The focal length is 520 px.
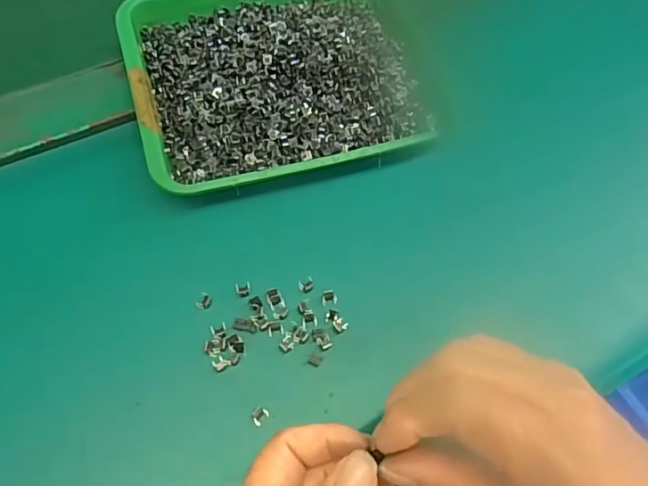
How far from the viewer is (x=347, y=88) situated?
1.172 ft

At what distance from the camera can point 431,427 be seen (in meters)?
0.186

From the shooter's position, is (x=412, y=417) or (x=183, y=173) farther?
(x=183, y=173)

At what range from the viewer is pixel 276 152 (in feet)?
1.087

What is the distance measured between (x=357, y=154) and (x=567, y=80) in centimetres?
61.1

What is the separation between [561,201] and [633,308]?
0.633 feet

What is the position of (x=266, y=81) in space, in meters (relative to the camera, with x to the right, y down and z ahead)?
(-0.039, -0.108, 0.346)

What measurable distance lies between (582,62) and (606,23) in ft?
0.193

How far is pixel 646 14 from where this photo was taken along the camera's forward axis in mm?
688

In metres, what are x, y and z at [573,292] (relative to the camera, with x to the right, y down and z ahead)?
(0.407, 0.082, 0.860)

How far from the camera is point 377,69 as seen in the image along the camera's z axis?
0.365 meters

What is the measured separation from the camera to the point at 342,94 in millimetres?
355

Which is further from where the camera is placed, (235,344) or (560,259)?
(560,259)

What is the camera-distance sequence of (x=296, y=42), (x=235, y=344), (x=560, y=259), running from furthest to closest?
(x=560, y=259), (x=296, y=42), (x=235, y=344)

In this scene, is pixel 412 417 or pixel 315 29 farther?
pixel 315 29

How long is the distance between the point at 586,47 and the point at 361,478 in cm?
77.9

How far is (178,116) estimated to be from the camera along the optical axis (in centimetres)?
33.8

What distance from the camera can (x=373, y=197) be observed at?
3.407 ft

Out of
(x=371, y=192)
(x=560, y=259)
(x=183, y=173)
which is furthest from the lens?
(x=371, y=192)

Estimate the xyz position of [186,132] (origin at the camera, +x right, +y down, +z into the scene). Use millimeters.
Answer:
(-90, -72, 334)

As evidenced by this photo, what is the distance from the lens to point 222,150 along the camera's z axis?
0.331 m

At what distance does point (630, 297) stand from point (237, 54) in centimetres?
69.3

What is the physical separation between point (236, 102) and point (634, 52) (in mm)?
623
